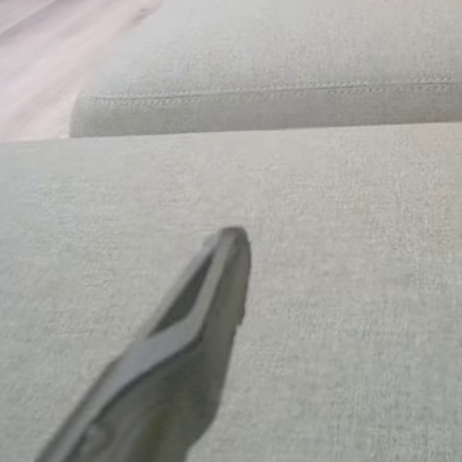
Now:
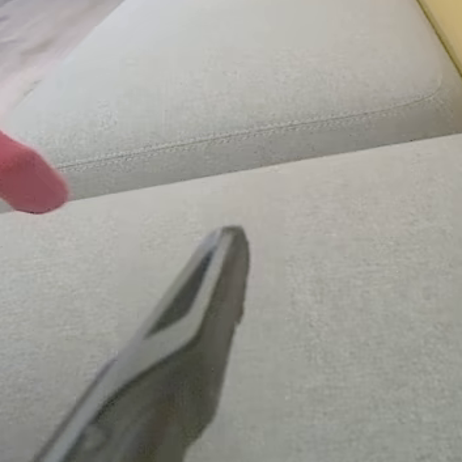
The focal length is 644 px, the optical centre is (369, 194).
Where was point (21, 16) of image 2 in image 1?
out of view
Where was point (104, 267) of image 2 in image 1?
[226, 211]
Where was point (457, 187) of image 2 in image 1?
out of view
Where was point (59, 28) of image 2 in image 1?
out of view
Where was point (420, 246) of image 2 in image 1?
out of view
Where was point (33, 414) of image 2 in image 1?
hidden
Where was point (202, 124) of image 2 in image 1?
[323, 71]
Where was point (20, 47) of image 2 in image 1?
out of view
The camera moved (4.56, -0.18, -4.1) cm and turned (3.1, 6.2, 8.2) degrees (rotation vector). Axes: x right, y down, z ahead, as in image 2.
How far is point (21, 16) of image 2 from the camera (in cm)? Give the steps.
Same point in image 1: out of view, so can't triangulate
Depth ≈ 309.8 cm
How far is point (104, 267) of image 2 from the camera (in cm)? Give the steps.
Same point in image 1: (226, 211)
Lens distortion: small
Without the rotation = (226, 211) rotated by (-3.1, -6.2, -8.2) degrees = (157, 273)
Parallax in x = 157 - 104 = 53 px
Pixels from centre = 157 - 369 = -212 px
Depth = (focal length · move right - pixels from centre · move ahead) / parallax = (644 · 4.56 - (-212) · (-4.1)) / 53 = (2936.64 - 869.2) / 53 = 2067.44 / 53 = 39.0 cm
